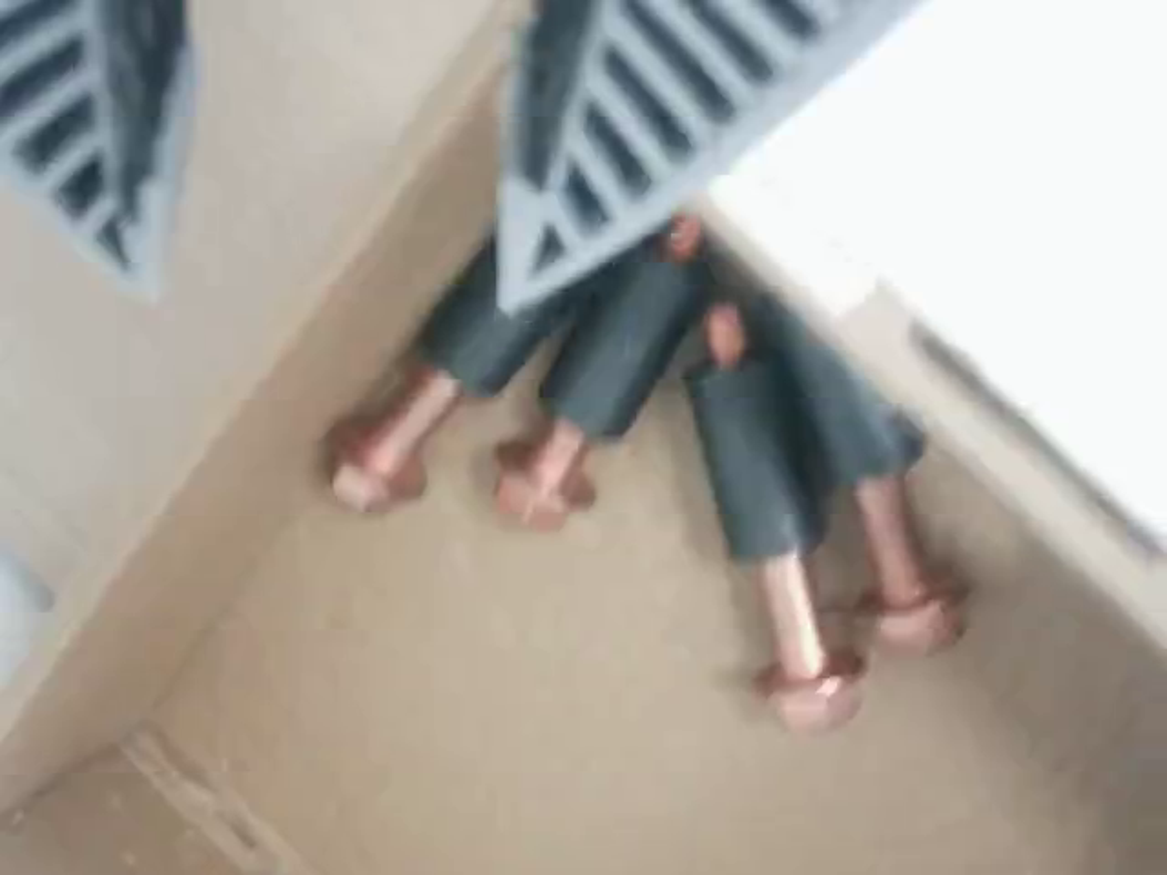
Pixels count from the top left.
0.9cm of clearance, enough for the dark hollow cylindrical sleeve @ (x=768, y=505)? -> No.
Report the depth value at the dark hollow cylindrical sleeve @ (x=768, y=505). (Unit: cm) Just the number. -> 18.1
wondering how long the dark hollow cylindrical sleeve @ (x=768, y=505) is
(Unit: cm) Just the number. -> 4.2
